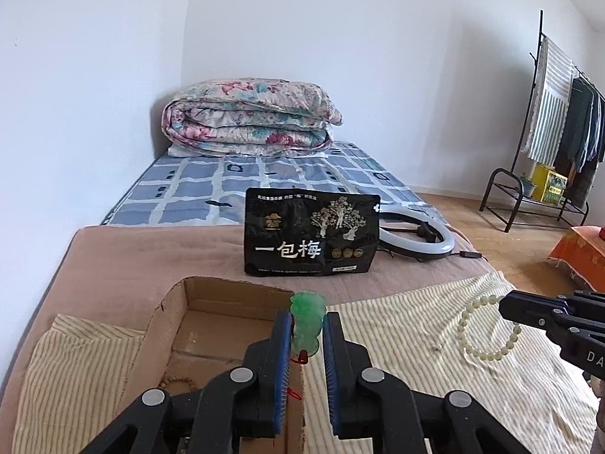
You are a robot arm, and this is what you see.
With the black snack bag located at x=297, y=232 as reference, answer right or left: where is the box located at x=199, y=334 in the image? Left
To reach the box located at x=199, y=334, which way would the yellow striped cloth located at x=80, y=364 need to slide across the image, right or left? Right
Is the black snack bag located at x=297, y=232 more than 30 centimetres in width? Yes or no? No
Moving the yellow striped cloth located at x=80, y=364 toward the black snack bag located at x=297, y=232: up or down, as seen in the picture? Up
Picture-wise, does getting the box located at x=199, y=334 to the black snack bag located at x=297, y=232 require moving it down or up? Up
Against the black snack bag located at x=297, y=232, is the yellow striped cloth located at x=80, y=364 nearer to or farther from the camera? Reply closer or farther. Closer
